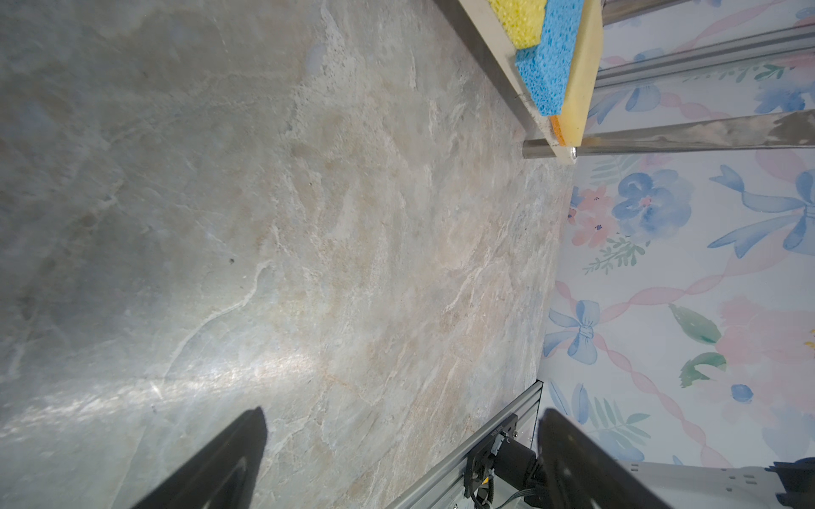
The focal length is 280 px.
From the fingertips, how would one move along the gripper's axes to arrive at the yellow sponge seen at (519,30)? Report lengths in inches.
3.2 right / 5.2 up / 6.8 forward
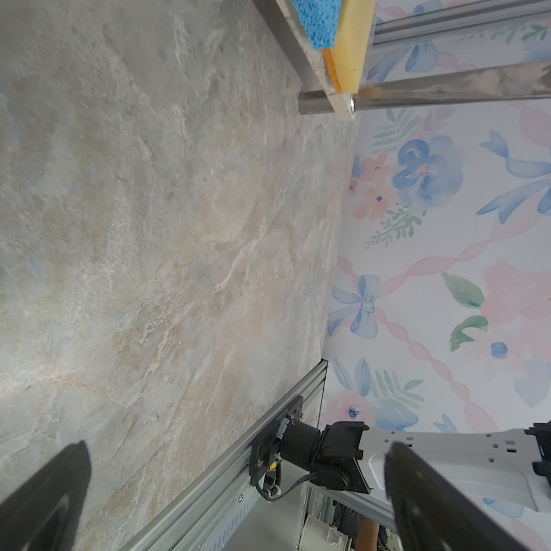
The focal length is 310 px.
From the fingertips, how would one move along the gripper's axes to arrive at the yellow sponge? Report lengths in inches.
3.8 right / 5.2 up / 9.8 forward
